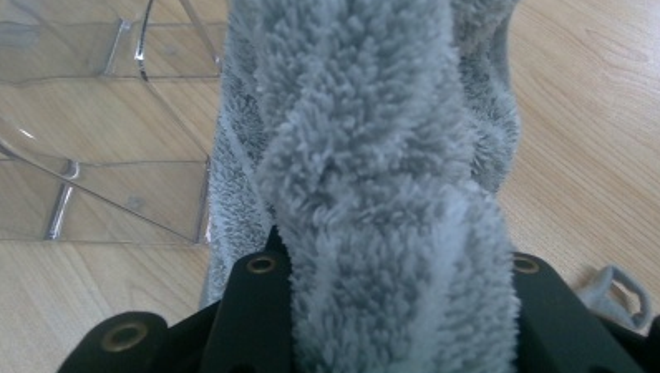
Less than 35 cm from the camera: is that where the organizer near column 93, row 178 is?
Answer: Yes
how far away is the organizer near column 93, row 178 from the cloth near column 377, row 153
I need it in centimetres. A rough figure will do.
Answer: 20 cm
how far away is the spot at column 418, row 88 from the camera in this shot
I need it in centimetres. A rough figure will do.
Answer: 6 cm
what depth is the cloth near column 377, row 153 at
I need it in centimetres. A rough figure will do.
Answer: 6 cm
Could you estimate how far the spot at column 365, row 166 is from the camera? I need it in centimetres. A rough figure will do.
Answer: 6 cm
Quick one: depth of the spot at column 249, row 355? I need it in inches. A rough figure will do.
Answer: 2 in
